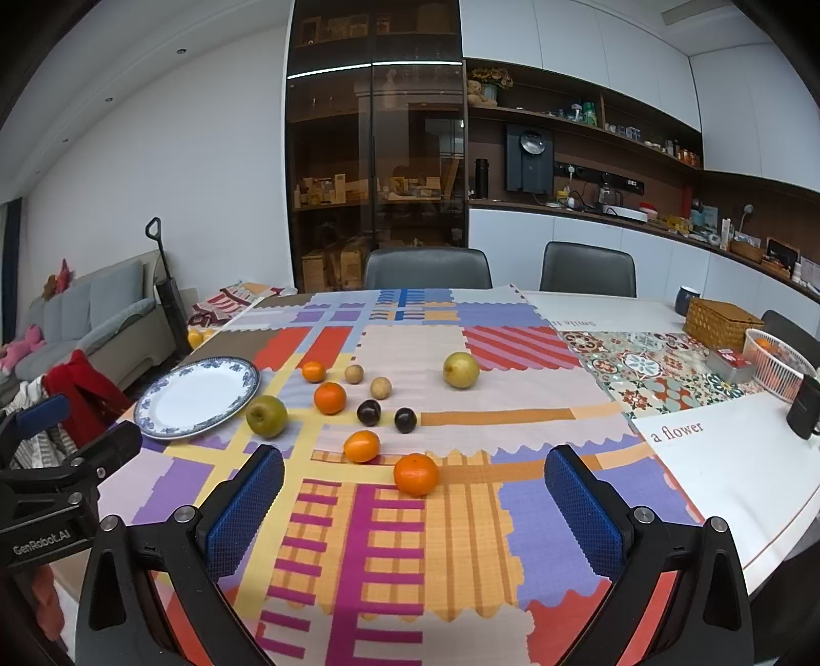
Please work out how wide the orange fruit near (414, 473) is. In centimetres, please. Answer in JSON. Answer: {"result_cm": 3.8}
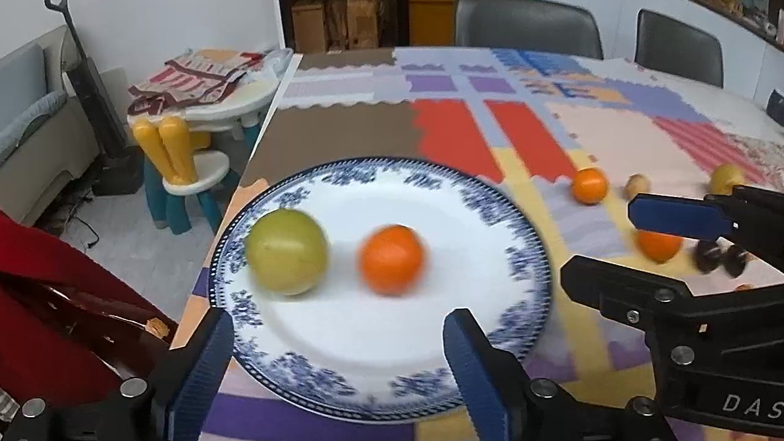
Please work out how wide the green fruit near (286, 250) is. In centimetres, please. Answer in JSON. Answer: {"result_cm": 4.4}
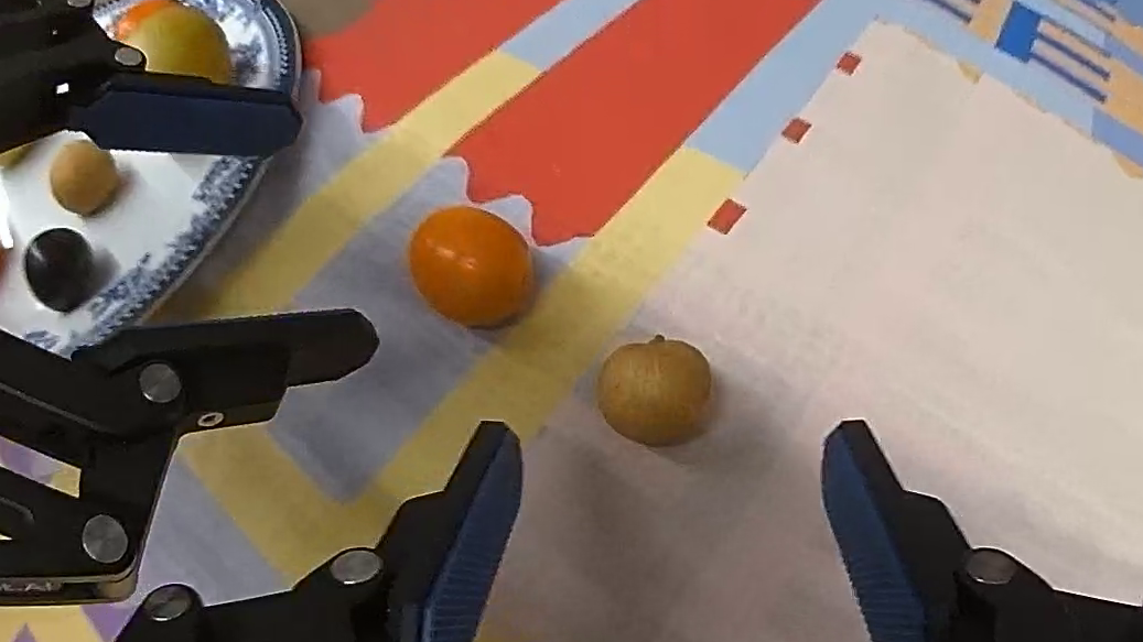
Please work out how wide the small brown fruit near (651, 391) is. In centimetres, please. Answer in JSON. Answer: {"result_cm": 2.7}
